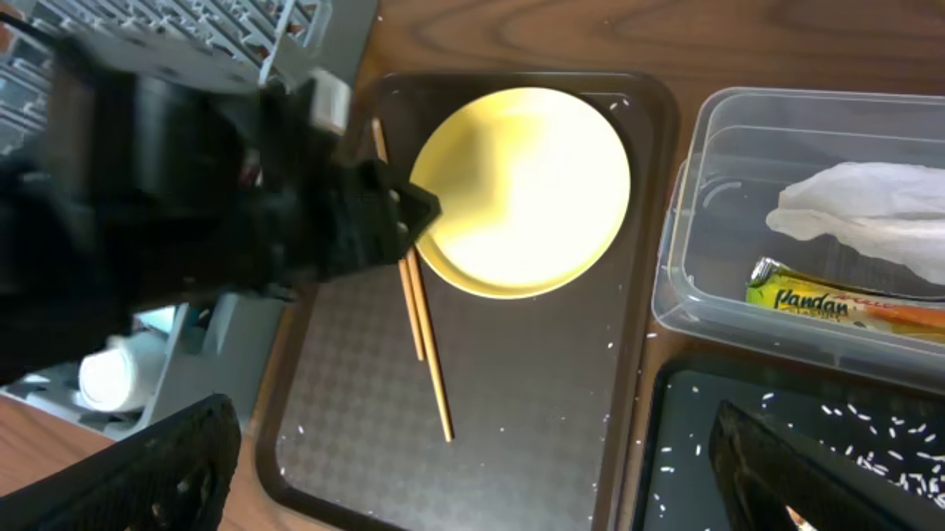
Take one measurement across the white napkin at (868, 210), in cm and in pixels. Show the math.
True size: about 5.6 cm
Endpoints: (856, 249), (884, 162)
Apparent size = sqrt((884 - 856)^2 + (249 - 162)^2) = 91 px
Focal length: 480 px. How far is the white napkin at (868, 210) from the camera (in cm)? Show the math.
Depth = focal length * true size / apparent size = 480 * 5.6 / 91 = 29.5 cm
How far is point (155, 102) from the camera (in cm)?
17.5
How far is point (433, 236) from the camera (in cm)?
42.4
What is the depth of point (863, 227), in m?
0.30
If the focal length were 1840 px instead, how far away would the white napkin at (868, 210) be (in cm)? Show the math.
Depth = focal length * true size / apparent size = 1840 * 5.6 / 91 = 113.2 cm
